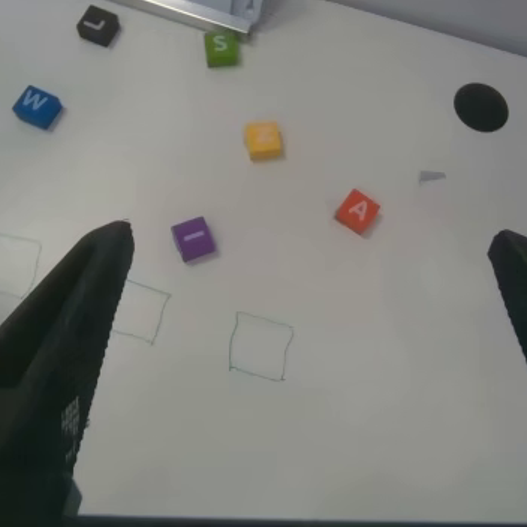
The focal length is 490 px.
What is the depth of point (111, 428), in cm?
38.0
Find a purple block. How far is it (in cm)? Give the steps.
Location: (192, 232)
Opposite edges: (187, 222), (200, 257)
Span in pixels = sqrt((200 - 187)^2 + (257 - 222)^2) = 37 px
Real span ≈ 3.2 cm
Distance = focal length * real span / span in pixels = 490 * 3.2 / 37 = 42.4 cm
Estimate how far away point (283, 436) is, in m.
0.391
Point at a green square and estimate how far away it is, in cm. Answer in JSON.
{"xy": [222, 47], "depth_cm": 47.2}
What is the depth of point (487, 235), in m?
0.463
